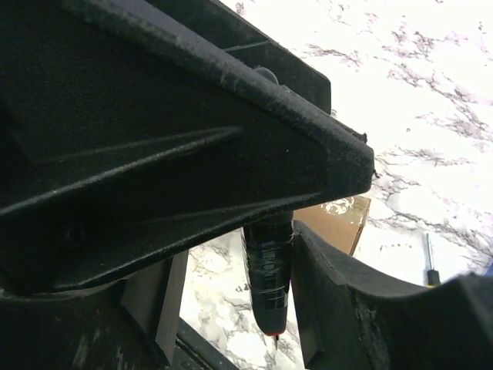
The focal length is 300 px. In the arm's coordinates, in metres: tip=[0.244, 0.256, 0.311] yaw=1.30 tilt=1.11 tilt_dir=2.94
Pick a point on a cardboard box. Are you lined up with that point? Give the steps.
Cardboard box: pixel (337, 220)
Going straight down, the gripper lands at: (237, 226)
Gap right in the image ≈ 0.064 m
Gap up in the image ≈ 0.016 m
Image right, in the arm's axes = (cos(yaw), sin(yaw)) = (cos(1.30), sin(1.30)) = (0.267, 0.964)
Image up, in the arm's axes = (-sin(yaw), cos(yaw)) = (-0.964, 0.267)
Move = gap right × image right + gap up × image up = 0.064 × (0.267, 0.964) + 0.016 × (-0.964, 0.267) = (0.002, 0.066) m
Goal = tip + move = (0.244, 0.256) + (0.002, 0.066) = (0.246, 0.322) m
Distance to move = √(0.002² + 0.066²) = 0.066 m
Lined up (within 0.02 m)? 0.066 ≥ 0.02, so no
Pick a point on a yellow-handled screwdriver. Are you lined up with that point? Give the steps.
Yellow-handled screwdriver: pixel (432, 274)
Going straight down, the gripper lands at: (237, 226)
Gap right in the image ≈ 0.204 m
Gap up in the image ≈ -0.038 m
Image right, in the arm's axes = (cos(yaw), sin(yaw)) = (cos(1.30), sin(1.30)) = (0.267, 0.964)
Image up, in the arm's axes = (-sin(yaw), cos(yaw)) = (-0.964, 0.267)
Move = gap right × image right + gap up × image up = 0.204 × (0.267, 0.964) + (-0.038) × (-0.964, 0.267) = (0.091, 0.187) m
Goal = tip + move = (0.244, 0.256) + (0.091, 0.187) = (0.335, 0.443) m
Distance to move = √(0.091² + 0.187²) = 0.208 m
Lined up (within 0.02 m)? 0.208 ≥ 0.02, so no
